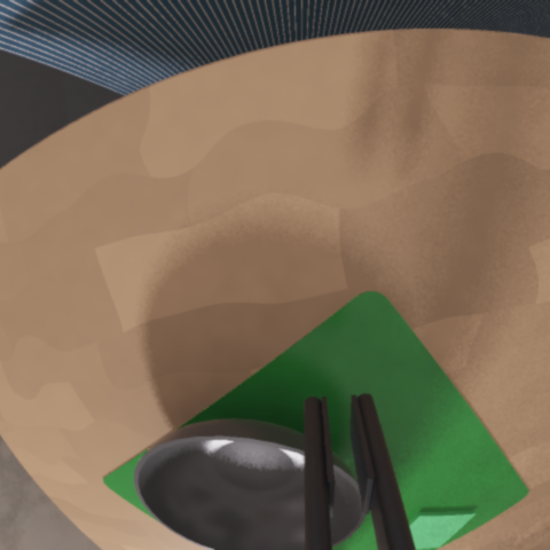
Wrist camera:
Input: Estimate the distance between the fingertips and the tile at [437, 527]. (Unit: cm)
Output: 24.4
Input: Distance from the jaw tips to the bowl at [238, 486] along the approach axis (cm)?
Output: 4.8
Input: you're the gripper. is point [64, 199] less than 29 cm from your fingertips?
Output: Yes
Input: how far sideways is the bowl at [238, 486] from the tool tip
(Unit: cm) Count right as positive.
Output: -6.5
Input: How far should the fingers shift up or down, in the wrist frame, to be in line with the bowl at [238, 486] (cm)? Use signs: + is up.
Output: -11.7
